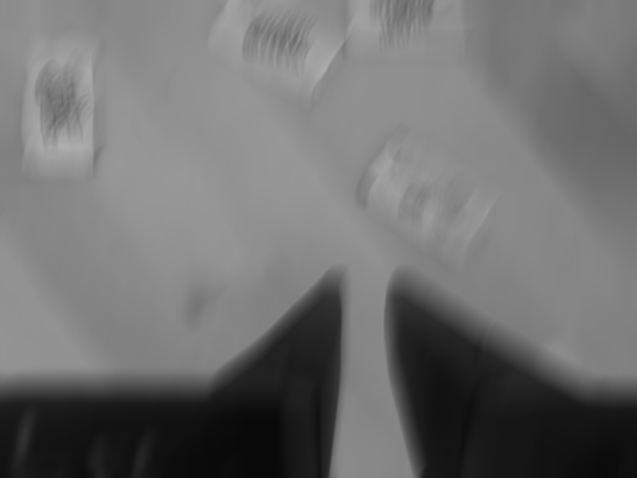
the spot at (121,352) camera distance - 0.20m.
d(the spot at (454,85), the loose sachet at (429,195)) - 0.06m.
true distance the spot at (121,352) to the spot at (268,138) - 0.12m.
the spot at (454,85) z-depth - 0.22m.
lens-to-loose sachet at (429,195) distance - 0.21m.
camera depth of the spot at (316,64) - 0.22m.
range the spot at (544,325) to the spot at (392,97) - 0.13m.
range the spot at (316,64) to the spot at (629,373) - 0.22m.
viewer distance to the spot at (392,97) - 0.22m.
